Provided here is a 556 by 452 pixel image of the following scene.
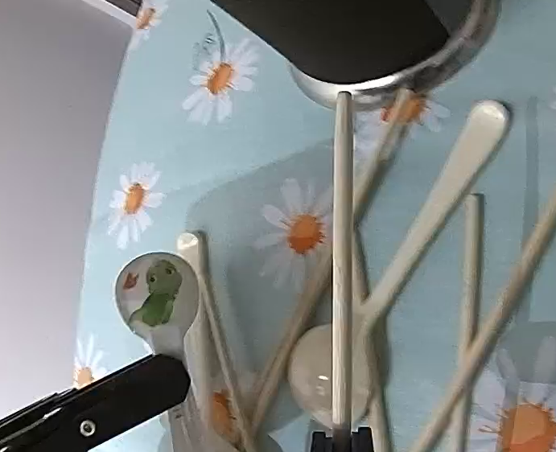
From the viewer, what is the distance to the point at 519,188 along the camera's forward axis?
0.583 feet

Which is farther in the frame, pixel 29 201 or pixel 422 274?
pixel 29 201

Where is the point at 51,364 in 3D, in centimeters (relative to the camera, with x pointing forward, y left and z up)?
(139.2, 71.9, -39.8)

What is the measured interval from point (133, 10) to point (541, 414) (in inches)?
72.33

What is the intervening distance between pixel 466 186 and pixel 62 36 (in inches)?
65.62

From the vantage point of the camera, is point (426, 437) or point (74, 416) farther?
point (426, 437)

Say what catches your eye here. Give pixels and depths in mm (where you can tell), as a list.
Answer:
- single chopstick (340,355)
- dinosaur-print spoon (158,294): 171 mm

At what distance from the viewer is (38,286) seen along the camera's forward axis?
1.391m

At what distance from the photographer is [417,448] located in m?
0.173

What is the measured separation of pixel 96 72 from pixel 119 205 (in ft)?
4.821

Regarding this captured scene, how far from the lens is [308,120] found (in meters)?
0.254

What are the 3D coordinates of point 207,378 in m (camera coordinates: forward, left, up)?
(0.252, 0.039, -0.079)

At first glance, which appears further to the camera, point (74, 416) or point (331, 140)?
point (331, 140)

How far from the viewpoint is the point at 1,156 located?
1322mm

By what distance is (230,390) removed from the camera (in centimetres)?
24.0

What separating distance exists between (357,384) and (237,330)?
0.259 feet

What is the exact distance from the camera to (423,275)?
193 millimetres

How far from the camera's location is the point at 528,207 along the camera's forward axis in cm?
17.4
